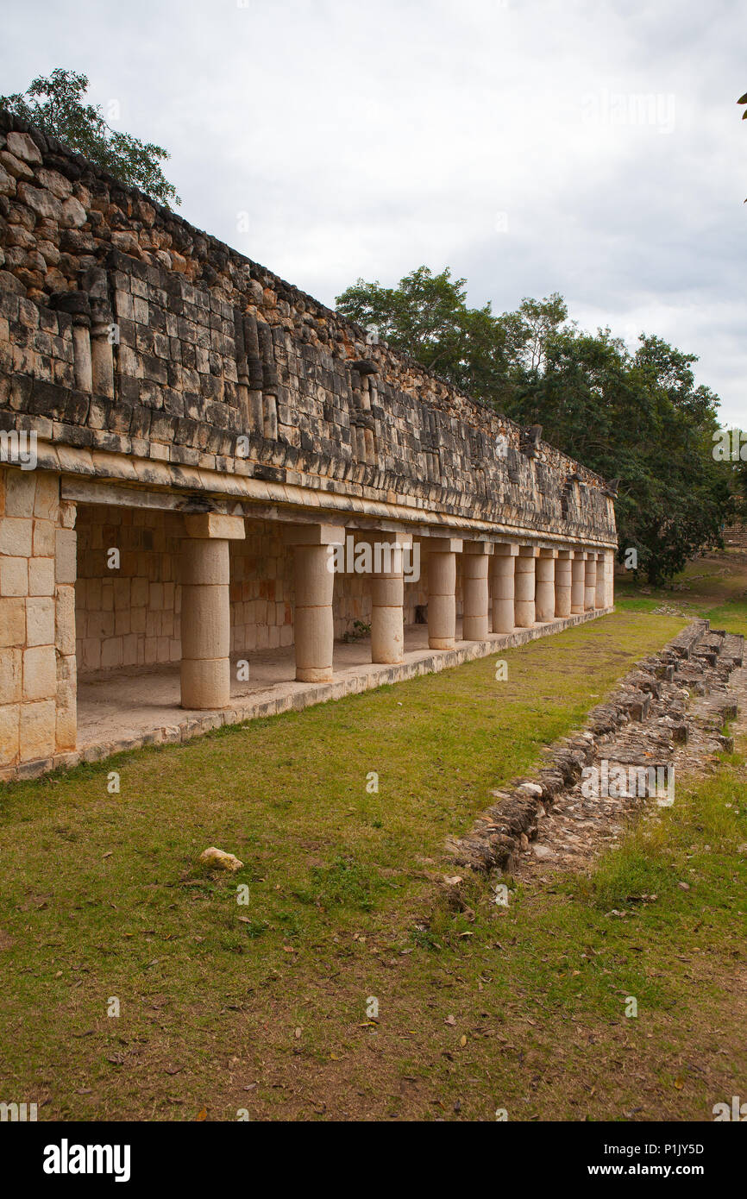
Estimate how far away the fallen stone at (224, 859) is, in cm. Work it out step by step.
Opposite edges: (200, 854), (243, 865)
Actual size: about 26.7 cm
Apparent size = sqrt((243 - 200)^2 + (865 - 854)^2) = 44 px
Focal length: about 800 px
Distance = focal length * actual size / apparent size = 800 * 26.7 / 44 = 485.5 cm
